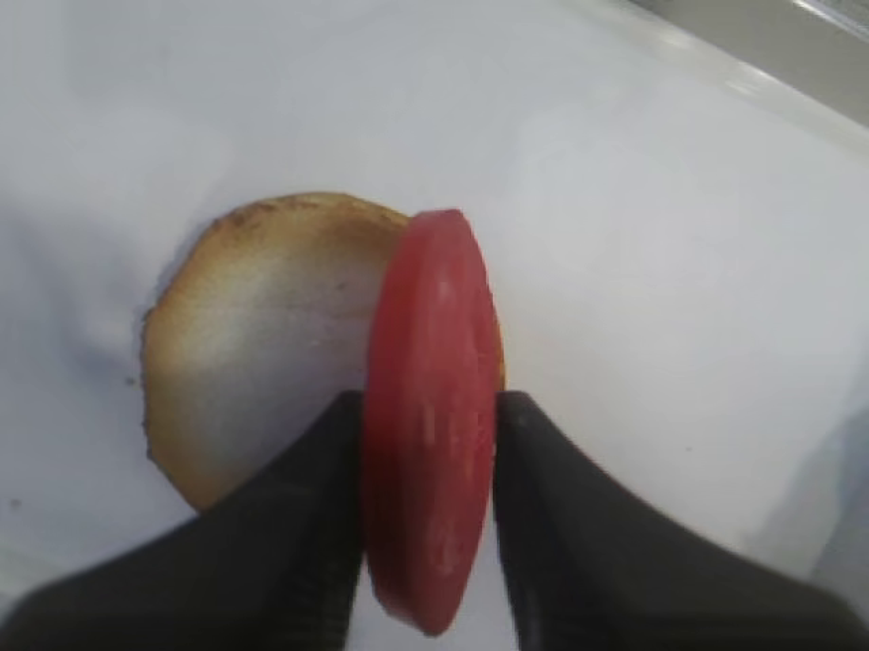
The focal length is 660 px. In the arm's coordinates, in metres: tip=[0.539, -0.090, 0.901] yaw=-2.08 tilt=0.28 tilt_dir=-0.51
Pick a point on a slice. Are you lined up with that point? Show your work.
Slice: pixel (254, 335)
Where the gripper would land: (435, 440)
Error right in the image ~ -0.045 m
Error up in the image ~ 0.013 m
Image right, in the arm's axes = (cos(yaw), sin(yaw)) = (cos(-2.08), sin(-2.08)) = (-0.487, -0.873)
Image up, in the arm's axes = (-sin(yaw), cos(yaw)) = (0.873, -0.487)
Move = error right * image right + error up * image up = -0.045 * (-0.487, -0.873) + 0.013 * (0.873, -0.487) = (0.033, 0.033) m
Goal = tip + move = (0.539, -0.090) + (0.033, 0.033) = (0.572, -0.057) m
Distance to move = sqrt(0.033**2 + 0.033**2) = 0.047 m
Lined up (within 0.02 m)? 0.047 >= 0.02, so no
